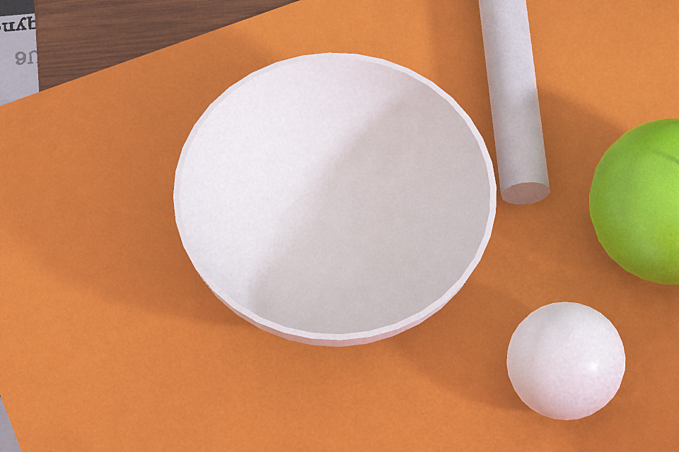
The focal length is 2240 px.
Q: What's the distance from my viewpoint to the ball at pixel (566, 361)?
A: About 41.2 in
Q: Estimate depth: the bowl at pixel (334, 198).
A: About 44.9 in
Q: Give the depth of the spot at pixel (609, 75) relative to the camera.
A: About 46.4 in
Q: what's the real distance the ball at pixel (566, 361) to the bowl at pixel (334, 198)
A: About 6.4 in
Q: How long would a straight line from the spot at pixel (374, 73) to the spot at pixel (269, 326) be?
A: About 5.9 in
